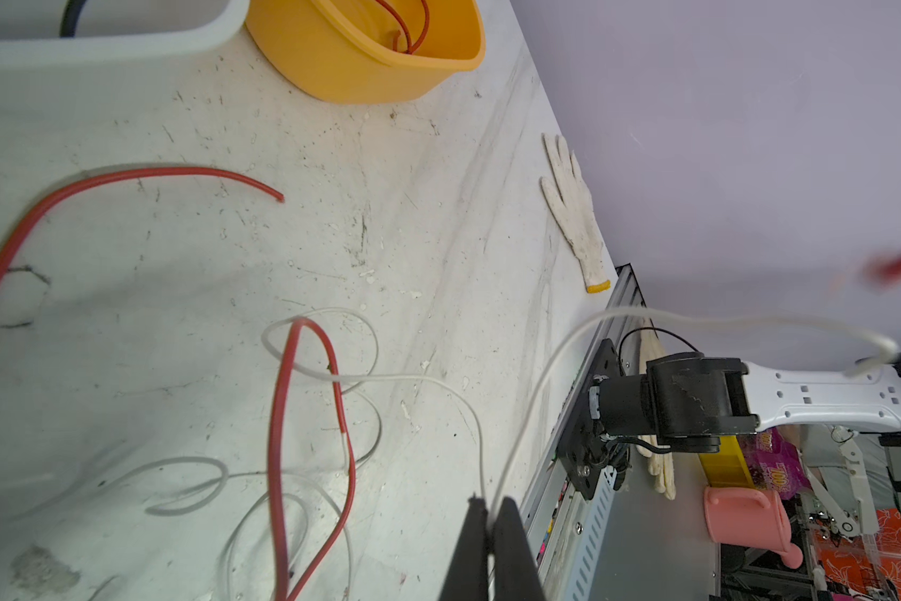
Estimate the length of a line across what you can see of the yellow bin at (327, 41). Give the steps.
Actual size: about 14.4 cm
Edges: (262, 51), (484, 51)
Size in pixels = 484 - 262 = 222 px
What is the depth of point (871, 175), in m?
0.460
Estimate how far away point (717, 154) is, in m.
0.524
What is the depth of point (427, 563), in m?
0.220
